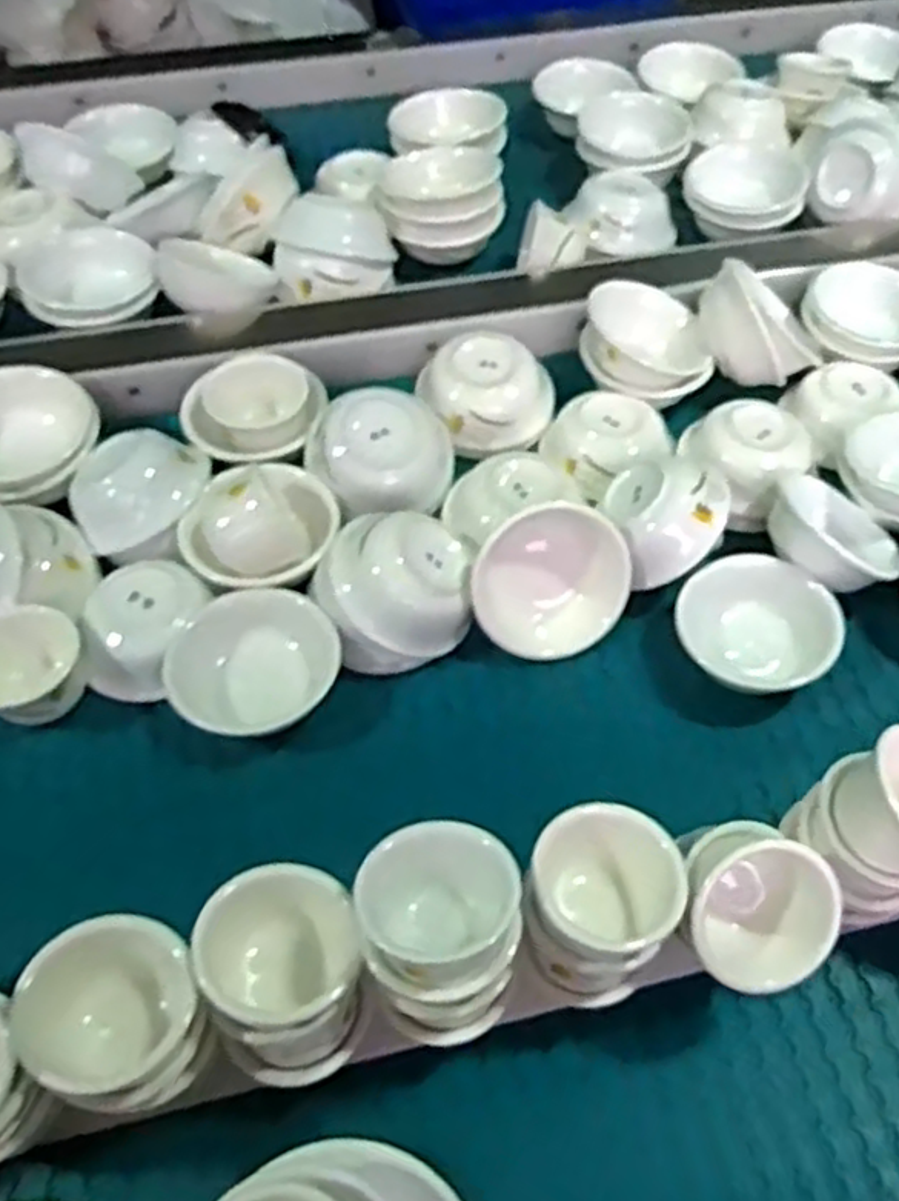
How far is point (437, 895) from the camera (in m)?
0.45
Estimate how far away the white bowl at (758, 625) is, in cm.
69.1
